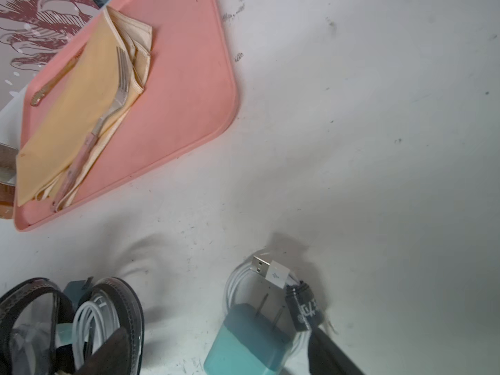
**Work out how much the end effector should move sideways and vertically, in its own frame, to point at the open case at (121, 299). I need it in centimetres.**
7.2 centimeters to the left / 4.5 centimeters down

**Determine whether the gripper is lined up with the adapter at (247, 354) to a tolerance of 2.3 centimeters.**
nope

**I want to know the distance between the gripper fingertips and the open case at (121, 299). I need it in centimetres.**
10.4 centimeters

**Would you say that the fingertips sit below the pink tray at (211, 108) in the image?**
yep

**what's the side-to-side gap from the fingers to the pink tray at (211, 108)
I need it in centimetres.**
0.8 centimeters to the left

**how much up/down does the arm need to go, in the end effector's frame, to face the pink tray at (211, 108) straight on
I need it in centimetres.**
6.6 centimeters up

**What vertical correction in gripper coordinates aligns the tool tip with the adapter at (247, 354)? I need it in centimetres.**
5.0 centimeters down

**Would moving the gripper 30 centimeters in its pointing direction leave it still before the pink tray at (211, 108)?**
nope

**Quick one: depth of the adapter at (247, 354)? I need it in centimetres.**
14.1 centimeters

